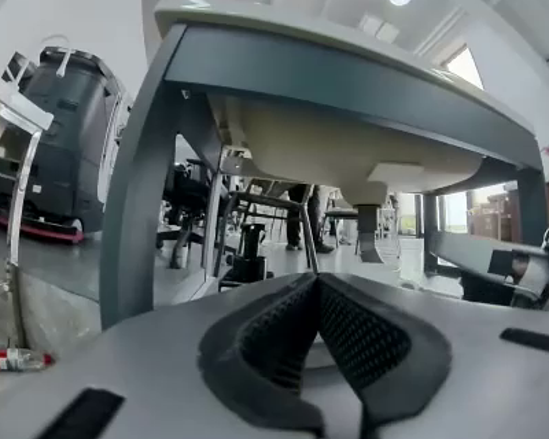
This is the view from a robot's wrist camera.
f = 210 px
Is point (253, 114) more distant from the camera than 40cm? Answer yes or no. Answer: No
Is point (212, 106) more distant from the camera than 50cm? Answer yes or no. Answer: No
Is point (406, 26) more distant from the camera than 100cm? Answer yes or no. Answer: Yes
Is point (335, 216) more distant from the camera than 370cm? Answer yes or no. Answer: No
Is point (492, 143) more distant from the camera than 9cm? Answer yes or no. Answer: Yes
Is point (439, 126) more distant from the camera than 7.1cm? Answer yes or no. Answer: Yes
